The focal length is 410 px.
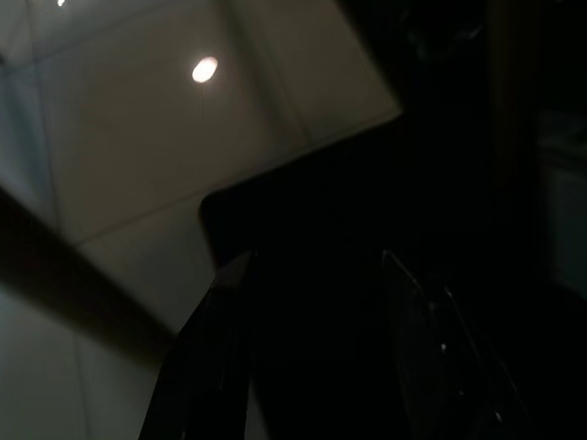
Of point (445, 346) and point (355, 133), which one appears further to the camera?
point (355, 133)

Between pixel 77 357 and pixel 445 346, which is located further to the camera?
pixel 77 357

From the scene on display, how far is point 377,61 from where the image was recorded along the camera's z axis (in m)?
0.926

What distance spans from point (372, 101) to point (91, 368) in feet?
2.620

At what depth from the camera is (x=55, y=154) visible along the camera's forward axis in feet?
3.254

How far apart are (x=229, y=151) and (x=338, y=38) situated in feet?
1.254

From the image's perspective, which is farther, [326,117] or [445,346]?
[326,117]

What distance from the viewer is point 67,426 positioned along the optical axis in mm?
762

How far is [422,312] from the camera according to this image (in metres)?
0.083

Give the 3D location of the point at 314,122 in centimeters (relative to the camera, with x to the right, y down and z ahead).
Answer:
(4.5, -21.6, 90.0)

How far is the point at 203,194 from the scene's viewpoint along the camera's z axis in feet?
2.908

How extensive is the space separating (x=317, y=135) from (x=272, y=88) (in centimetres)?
17.5

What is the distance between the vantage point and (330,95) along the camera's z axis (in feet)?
3.010

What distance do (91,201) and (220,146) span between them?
0.322 m

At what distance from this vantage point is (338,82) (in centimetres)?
92.8

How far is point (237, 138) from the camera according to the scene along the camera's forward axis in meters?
0.919

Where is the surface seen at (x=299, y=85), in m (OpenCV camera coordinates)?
(0.013, -0.314, 0.943)

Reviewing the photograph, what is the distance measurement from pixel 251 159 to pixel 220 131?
0.110 metres

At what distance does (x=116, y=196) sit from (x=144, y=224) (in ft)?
0.351

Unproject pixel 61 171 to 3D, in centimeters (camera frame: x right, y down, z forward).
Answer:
(-55.9, -11.9, 97.0)

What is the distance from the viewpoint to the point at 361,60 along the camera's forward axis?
0.938 meters
